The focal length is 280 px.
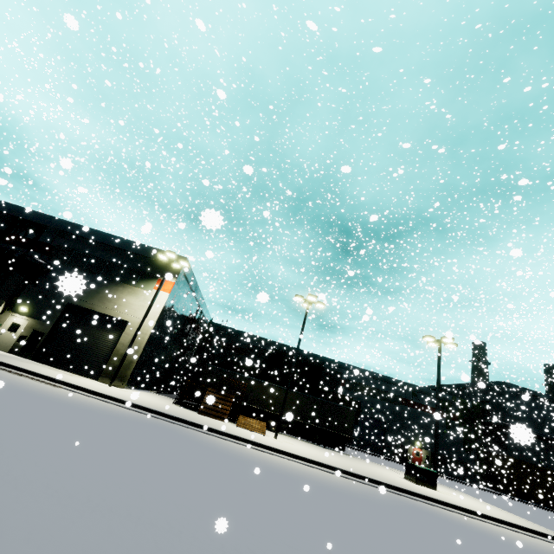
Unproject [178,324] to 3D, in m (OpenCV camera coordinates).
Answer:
(-9.93, 4.77, 28.00)

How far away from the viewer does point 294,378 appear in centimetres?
3012

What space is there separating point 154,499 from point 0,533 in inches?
91.6

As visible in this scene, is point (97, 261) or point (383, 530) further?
point (97, 261)

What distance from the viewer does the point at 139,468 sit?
606 cm

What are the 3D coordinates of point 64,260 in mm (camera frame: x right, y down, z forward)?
(-17609, -1327, 22953)

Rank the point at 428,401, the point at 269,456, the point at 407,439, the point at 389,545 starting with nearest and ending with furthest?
the point at 389,545 → the point at 269,456 → the point at 407,439 → the point at 428,401

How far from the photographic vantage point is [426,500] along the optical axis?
43.9ft

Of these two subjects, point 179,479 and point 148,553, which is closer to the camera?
point 148,553

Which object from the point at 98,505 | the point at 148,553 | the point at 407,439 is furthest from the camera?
the point at 407,439

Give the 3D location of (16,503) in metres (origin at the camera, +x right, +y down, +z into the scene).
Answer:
(-3.31, 2.88, 3.52)

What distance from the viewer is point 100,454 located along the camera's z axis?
6.16 m

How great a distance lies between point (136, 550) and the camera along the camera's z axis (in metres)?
3.34

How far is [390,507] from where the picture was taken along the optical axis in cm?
993

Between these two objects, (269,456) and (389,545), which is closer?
(389,545)

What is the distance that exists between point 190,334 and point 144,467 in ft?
90.5

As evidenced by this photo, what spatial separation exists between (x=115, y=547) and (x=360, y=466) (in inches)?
716

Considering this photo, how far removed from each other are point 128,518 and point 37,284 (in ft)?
80.8

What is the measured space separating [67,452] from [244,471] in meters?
5.01

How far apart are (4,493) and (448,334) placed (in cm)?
671

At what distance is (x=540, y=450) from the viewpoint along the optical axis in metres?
42.2

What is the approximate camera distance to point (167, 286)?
22.7 m

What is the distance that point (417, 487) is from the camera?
15.6 metres
